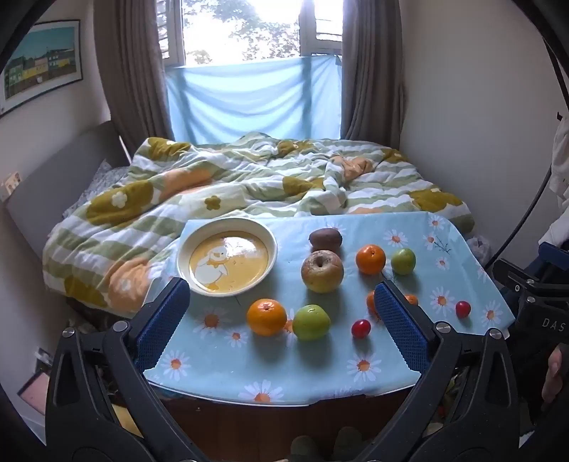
[request] Taking depth into account, what's the distance between the brown kiwi at (325, 238) and the green fruit at (310, 321)?
(1) 60 millimeters (2) 187 millimeters (3) 106 millimeters
[reply] (2) 187 millimeters
[request] How far from the surface at (191, 345) is the larger orange at (267, 317)?
(1) 92 millimeters (2) 140 millimeters
[reply] (2) 140 millimeters
[request] Which one is closer to the lens, the brown kiwi at (325, 238) or the surface at (287, 51), in this image?
(1) the brown kiwi at (325, 238) (2) the surface at (287, 51)
[reply] (1) the brown kiwi at (325, 238)
[request] What is the Euclidean distance between the duck plate at (185, 256) and the blemished apple at (322, 270)?
(1) 56 millimeters (2) 95 millimeters (3) 272 millimeters (4) 161 millimeters
[reply] (3) 272 millimeters
[request] I need the depth offset of the surface at (414, 51) relative to the green fruit at (310, 321), please.
(1) 2215 millimeters (2) 343 millimeters (3) 639 millimeters (4) 1189 millimeters
[reply] (3) 639 millimeters
